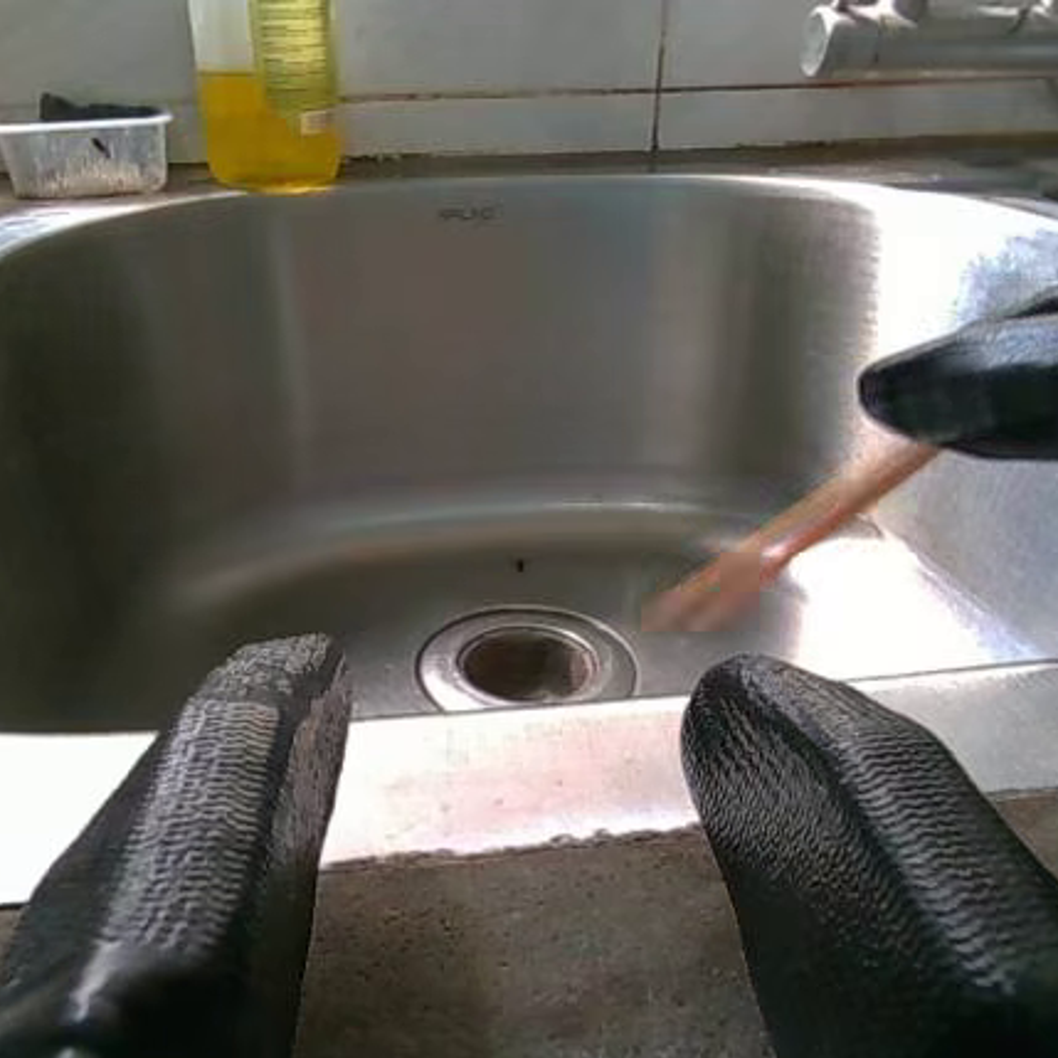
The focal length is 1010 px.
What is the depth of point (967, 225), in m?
0.44
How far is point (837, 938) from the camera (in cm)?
6.9
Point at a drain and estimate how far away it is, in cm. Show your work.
Pixel: (501, 654)
Edges: (420, 664), (626, 650)
Size in the image = sqrt((626 - 420)^2 + (664 - 650)^2) = 206 px
Physical size: about 10.2 cm
Depth = focal length * physical size / size in the image = 1010 * 10.2 / 206 = 50.0 cm
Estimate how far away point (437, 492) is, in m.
0.57
